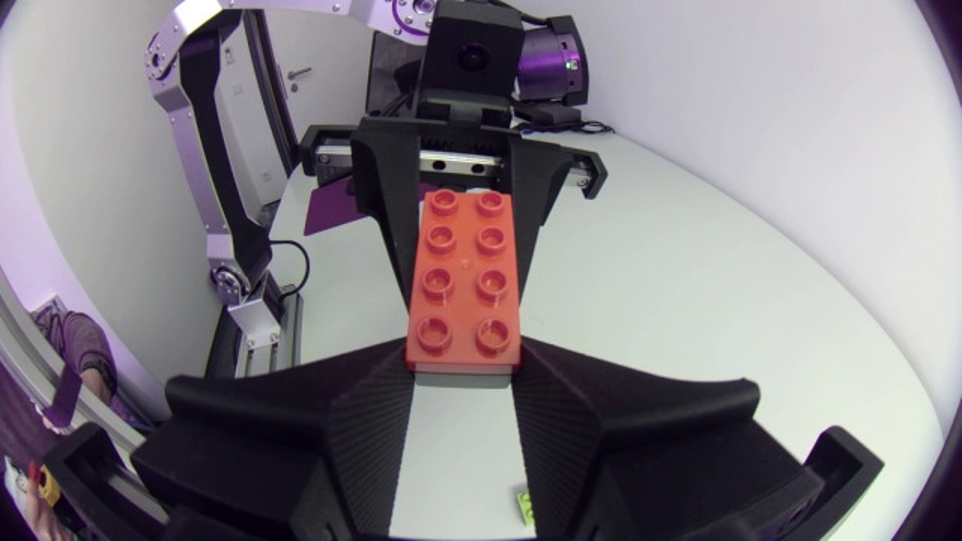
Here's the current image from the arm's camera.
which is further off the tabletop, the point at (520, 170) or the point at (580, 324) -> the point at (520, 170)
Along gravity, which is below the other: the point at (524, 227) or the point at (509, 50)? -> the point at (524, 227)
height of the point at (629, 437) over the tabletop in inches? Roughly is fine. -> 11 inches
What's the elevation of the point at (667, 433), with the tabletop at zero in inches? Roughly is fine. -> 11 inches
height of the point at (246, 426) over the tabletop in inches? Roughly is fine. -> 12 inches
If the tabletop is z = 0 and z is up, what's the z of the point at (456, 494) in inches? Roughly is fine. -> 0 inches
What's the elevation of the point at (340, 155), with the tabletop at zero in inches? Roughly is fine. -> 11 inches
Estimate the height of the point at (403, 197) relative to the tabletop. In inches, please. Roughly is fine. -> 11 inches
